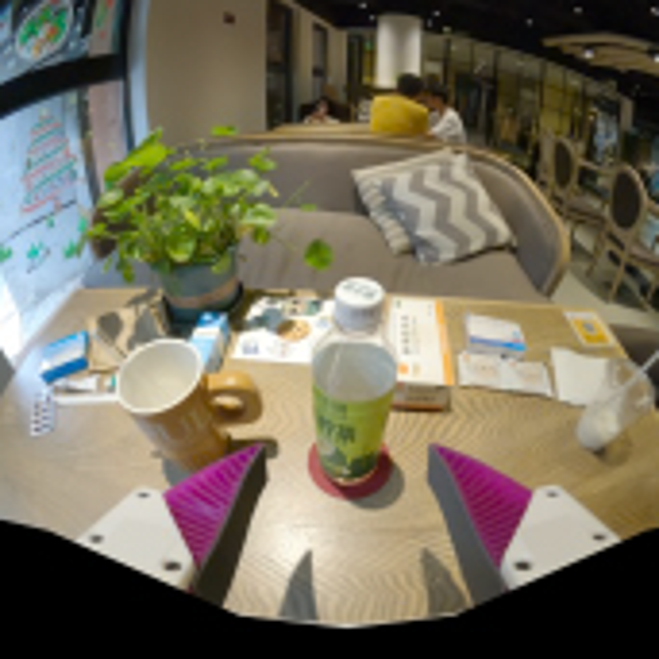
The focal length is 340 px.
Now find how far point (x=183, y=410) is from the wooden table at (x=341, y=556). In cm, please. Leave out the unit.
19.6
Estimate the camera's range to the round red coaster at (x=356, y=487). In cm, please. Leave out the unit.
32.0
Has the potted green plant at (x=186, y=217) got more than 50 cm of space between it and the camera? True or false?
False
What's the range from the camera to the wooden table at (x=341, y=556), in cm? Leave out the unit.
26.4
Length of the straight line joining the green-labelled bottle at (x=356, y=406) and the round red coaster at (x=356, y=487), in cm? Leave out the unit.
14.6
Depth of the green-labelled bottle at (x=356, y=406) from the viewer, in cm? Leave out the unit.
22.6
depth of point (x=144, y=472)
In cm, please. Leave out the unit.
31.8
